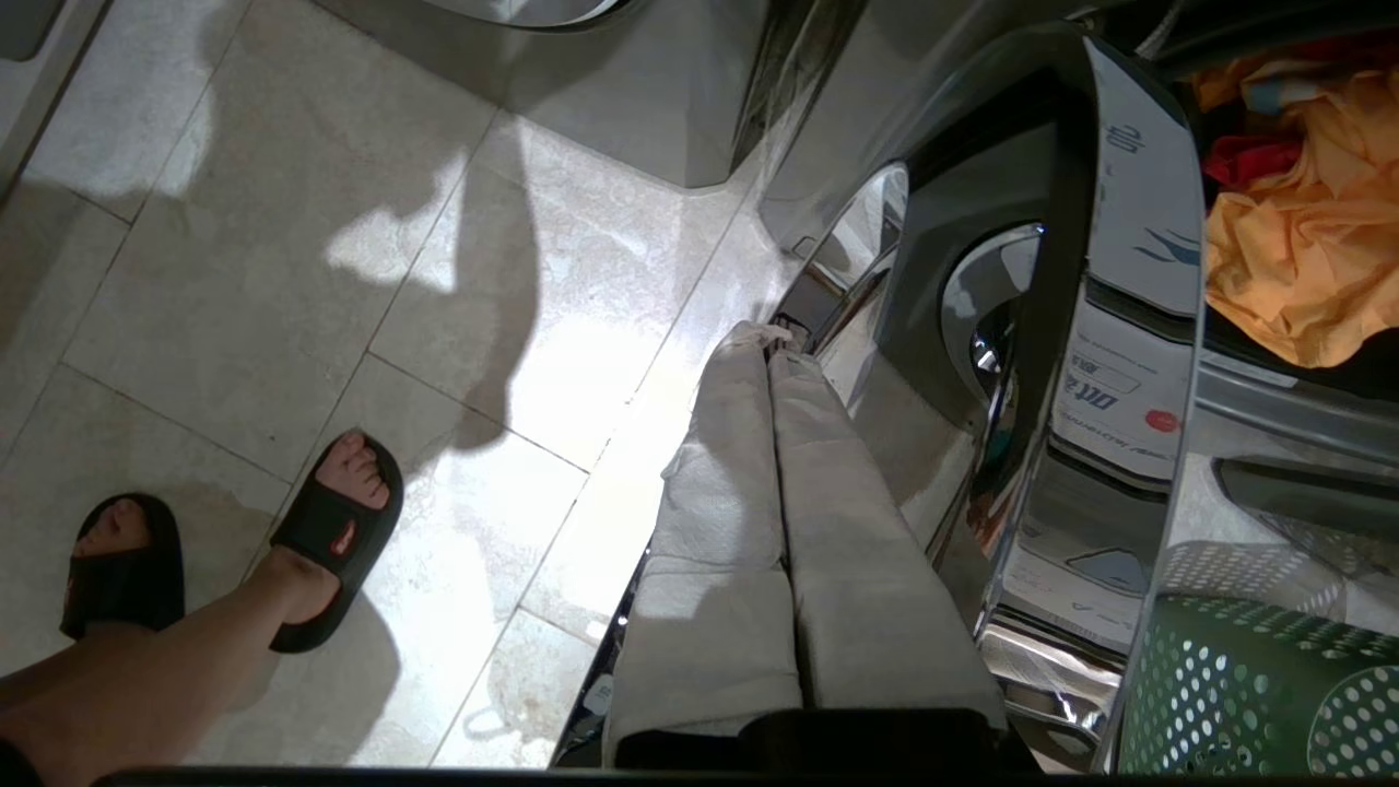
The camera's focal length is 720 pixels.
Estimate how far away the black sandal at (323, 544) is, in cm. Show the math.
Real size ≈ 13.6 cm
Endpoints: (283, 521), (368, 570)
Size in the image = √((368 − 283)² + (570 − 521)²) = 98 px
Depth = focal length × real size / size in the image = 720 × 13.6 / 98 = 99.9 cm
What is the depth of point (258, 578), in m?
0.924
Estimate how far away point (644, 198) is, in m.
1.084
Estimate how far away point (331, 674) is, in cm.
110.1
